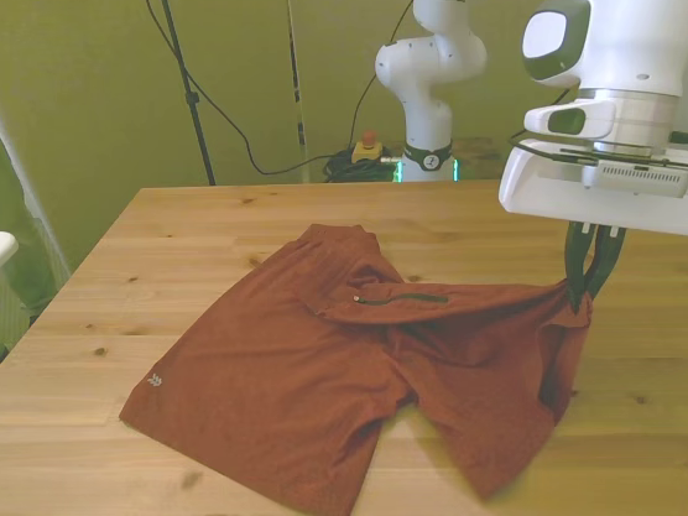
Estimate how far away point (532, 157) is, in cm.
46.1
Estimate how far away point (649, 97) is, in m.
0.413
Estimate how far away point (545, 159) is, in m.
0.464
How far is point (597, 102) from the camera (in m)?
0.430
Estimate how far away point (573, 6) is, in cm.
45.7
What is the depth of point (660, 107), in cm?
41.5
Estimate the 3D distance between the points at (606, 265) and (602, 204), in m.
0.064
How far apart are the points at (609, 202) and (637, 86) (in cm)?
10.8
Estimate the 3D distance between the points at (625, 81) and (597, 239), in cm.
15.5
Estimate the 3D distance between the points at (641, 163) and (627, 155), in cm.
1.6
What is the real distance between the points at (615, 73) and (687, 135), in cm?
9.8
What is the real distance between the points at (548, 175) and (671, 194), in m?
0.111
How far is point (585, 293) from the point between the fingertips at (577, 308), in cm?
2.2
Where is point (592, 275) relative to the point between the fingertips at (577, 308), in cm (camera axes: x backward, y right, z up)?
2.0, 0.6, 3.7
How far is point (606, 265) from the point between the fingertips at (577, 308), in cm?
5.7
